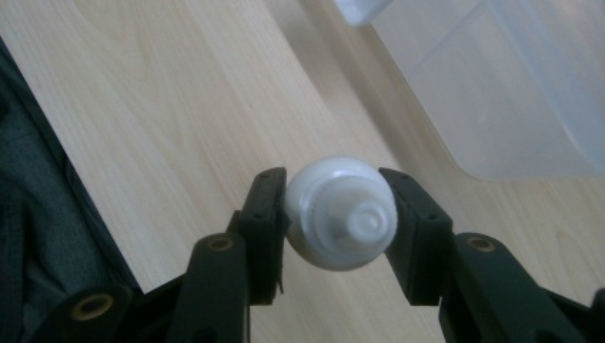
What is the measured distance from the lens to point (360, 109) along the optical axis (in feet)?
0.67

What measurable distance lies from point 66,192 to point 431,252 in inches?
12.39

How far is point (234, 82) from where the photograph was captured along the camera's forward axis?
20.0cm

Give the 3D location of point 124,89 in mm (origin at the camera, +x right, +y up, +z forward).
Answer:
(-111, 52, 194)

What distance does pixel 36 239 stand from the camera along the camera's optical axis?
10.74 inches

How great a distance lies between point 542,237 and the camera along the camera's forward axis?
0.684 ft

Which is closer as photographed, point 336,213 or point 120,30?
point 336,213

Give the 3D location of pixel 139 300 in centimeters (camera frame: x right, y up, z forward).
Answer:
(-3.3, -2.6, 6.2)

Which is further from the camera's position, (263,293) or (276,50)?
(276,50)

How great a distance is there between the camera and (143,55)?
197 mm

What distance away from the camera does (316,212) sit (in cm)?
7.9

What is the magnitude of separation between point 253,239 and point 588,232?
0.25 meters

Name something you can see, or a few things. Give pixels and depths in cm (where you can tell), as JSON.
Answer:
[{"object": "small white rounded plastic bottle", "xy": [341, 213], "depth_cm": 7.4}, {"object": "clear plastic storage box", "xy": [514, 86]}, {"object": "pale wooden tabletop", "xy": [177, 107], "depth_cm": 19.6}]

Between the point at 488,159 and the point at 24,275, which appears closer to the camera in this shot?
the point at 488,159

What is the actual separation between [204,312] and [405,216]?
0.05 meters

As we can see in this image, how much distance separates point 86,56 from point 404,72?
20.5cm

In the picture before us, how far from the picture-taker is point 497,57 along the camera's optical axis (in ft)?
0.44

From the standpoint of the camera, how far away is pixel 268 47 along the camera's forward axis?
0.670 ft
